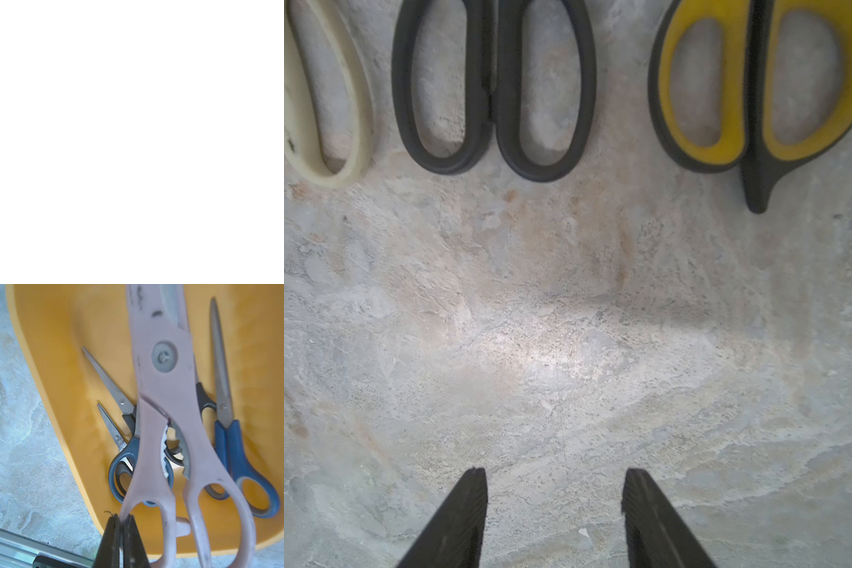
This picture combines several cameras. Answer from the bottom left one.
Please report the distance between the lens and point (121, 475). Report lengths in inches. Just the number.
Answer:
7.1
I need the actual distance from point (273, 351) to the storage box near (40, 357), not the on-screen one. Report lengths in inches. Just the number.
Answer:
6.5
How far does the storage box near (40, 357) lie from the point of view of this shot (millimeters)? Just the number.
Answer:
106
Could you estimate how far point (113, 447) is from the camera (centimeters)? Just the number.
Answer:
18.2
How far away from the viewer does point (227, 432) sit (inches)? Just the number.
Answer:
6.1
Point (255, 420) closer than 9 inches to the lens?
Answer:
Yes.
